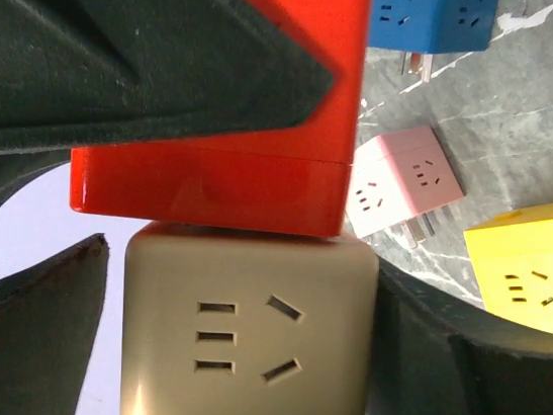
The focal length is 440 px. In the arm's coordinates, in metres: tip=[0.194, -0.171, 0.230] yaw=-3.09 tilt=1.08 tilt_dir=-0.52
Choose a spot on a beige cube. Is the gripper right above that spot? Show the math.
Beige cube: pixel (250, 284)
Where the gripper would land: (548, 152)
Error right in the image ≈ 0.050 m (measured in the arm's xy plane; from this camera angle, the point appears left of the landing spot)
Error up in the image ≈ 0.021 m (measured in the arm's xy plane; from this camera angle, the point appears below the landing spot)
Image right, in the arm's axes = (cos(yaw), sin(yaw)) = (cos(-3.09), sin(-3.09)) = (-0.999, -0.052)
Image up, in the arm's axes = (-sin(yaw), cos(yaw)) = (0.052, -0.999)
Move = error right × image right + error up × image up = 0.050 × (-0.999, -0.052) + 0.021 × (0.052, -0.999) = (-0.049, -0.024) m
New position = tip + move = (0.194, -0.171) + (-0.049, -0.024) = (0.145, -0.195) m
Distance to move = √((-0.049)² + (-0.024)²) = 0.055 m
Lined up (within 0.02 m)? 0.055 ≥ 0.02, so no
